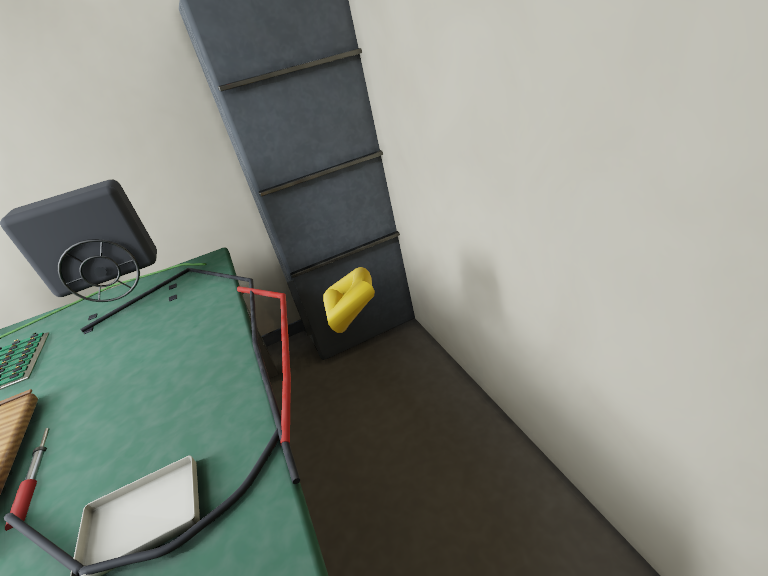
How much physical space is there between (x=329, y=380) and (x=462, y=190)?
1216 millimetres

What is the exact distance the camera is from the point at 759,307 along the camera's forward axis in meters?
0.660

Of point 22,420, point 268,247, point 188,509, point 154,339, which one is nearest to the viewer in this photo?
point 188,509

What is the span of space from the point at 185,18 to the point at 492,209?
1.276 meters

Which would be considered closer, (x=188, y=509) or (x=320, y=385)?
(x=188, y=509)

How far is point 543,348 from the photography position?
1.279 meters

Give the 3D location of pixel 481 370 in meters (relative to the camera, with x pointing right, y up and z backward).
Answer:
(0.415, -0.351, -1.794)

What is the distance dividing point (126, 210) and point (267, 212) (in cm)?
53.1

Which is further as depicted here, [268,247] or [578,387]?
[268,247]

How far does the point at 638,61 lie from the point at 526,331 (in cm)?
82.3

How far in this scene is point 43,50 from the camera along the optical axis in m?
1.540

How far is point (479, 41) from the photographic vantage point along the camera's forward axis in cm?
100.5

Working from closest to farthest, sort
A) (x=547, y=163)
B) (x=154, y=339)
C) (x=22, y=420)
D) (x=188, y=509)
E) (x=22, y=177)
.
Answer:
(x=188, y=509)
(x=547, y=163)
(x=22, y=420)
(x=154, y=339)
(x=22, y=177)

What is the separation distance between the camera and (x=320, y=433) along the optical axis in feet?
6.094

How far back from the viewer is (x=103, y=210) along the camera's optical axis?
136.0 centimetres

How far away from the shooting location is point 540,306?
1206mm

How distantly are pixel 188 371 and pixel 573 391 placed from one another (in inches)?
43.70

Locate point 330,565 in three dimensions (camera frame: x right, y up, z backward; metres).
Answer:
(-0.177, -0.920, -1.397)

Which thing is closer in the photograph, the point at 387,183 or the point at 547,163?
the point at 547,163

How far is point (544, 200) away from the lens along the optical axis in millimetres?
1016

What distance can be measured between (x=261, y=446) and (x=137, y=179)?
146.8cm

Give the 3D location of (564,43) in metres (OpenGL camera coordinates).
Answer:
(0.340, 0.461, -0.794)

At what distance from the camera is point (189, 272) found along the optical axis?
1.756 metres
